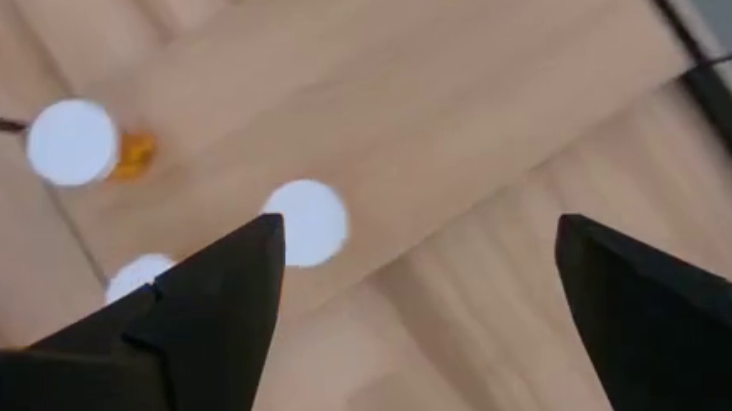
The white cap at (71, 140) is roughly 0.048 metres across.
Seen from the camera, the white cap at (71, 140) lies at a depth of 0.284 metres.
